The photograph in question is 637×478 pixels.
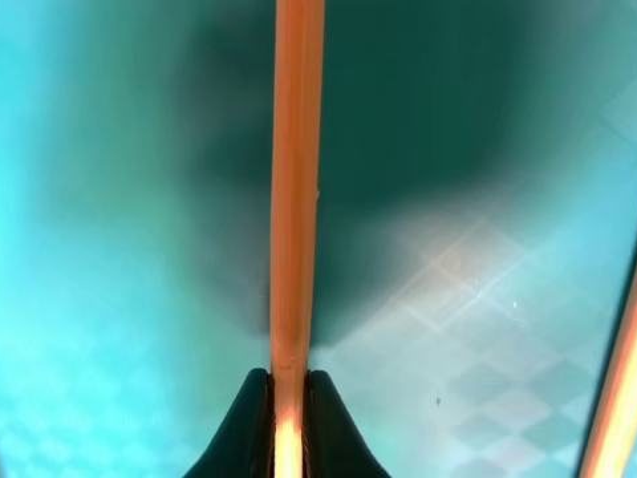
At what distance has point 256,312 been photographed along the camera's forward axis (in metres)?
0.105

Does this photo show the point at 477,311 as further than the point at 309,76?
Yes

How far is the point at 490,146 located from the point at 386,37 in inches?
1.05

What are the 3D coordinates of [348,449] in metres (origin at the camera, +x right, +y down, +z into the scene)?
(0.004, 0.030, 0.061)

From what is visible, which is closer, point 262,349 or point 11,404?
point 262,349

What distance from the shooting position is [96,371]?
12.4 cm

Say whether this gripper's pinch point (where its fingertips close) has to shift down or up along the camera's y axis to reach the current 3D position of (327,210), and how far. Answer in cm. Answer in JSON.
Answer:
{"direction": "up", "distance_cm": 4.0}

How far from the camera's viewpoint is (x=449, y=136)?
79 mm

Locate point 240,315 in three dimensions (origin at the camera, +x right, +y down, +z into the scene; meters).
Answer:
(-0.019, 0.019, 0.106)

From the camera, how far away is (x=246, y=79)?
0.078m

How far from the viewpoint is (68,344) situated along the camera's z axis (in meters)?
0.120

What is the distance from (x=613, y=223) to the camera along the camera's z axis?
84 millimetres

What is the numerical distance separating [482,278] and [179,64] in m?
0.074

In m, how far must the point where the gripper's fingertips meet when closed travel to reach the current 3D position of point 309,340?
0.016

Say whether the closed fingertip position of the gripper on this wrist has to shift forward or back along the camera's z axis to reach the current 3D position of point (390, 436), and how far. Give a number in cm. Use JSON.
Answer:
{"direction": "forward", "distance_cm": 2.6}

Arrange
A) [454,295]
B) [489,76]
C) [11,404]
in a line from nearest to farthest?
[489,76] < [454,295] < [11,404]

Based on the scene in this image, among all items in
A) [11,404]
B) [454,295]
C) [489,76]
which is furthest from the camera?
[11,404]

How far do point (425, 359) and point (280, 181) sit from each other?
56 millimetres

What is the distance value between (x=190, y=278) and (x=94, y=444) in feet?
0.287

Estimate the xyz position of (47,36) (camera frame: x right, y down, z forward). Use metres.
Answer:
(-0.052, -0.039, 0.078)

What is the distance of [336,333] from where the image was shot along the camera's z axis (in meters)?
0.105

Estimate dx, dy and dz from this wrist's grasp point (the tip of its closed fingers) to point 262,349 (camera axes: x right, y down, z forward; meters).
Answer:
(-0.007, -0.006, 0.016)

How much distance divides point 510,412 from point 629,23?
0.284 ft

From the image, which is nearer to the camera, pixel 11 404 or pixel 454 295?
pixel 454 295

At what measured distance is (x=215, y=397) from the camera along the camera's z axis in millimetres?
123

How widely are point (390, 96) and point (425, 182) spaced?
0.70 inches

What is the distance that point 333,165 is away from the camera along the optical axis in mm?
85
